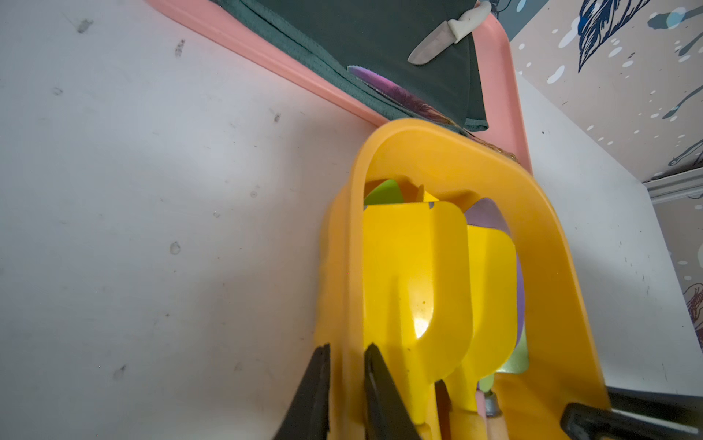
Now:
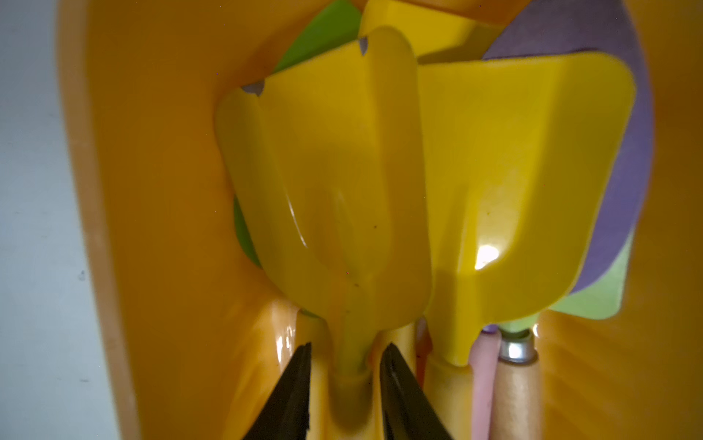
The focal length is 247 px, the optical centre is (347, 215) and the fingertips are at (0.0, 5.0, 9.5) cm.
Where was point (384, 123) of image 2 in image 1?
[435, 246]
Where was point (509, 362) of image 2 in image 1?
[488, 416]
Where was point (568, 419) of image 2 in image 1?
out of view
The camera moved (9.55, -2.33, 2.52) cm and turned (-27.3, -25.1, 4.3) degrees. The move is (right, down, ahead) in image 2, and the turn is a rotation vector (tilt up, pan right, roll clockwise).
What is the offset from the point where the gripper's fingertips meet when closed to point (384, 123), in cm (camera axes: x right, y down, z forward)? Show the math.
In image 1: (435, 246)
Lens distortion: small
Without the rotation = (435, 246) rotated by (27.3, 25.1, -4.3) degrees = (606, 96)
Disparity in x = 606 − 384 = 222 px
Pixels from centre = 606 − 347 = 259 px
Depth = (focal length × move right − pixels from centre × move ahead) ÷ disparity = (247 × 9.55 − 259 × 2.52) ÷ 222 = (2358.85 − 652.68) ÷ 222 = 1706.17 ÷ 222 = 7.7 cm
Right of the camera ≈ 1.2 cm
Down from the camera ≈ -2.7 cm
From the fingertips = (right, down, depth) − fingertips = (1.2, -2.7, 7.7) − (0.0, 5.0, 9.5) = (1.2, -7.7, -1.8) cm
If I closed now, would that point be between the fingertips? no
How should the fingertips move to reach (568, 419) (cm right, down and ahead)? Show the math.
In image 1: out of view, so can't triangulate
Depth by eye ≈ 11.8 cm
Right of the camera ≈ 10.6 cm
Down from the camera ≈ 9.2 cm
From the fingertips = (right, down, depth) − fingertips = (10.6, 9.2, 11.8) − (0.0, 5.0, 9.5) = (10.6, 4.2, 2.3) cm
If I closed now, would that point be between the fingertips? no
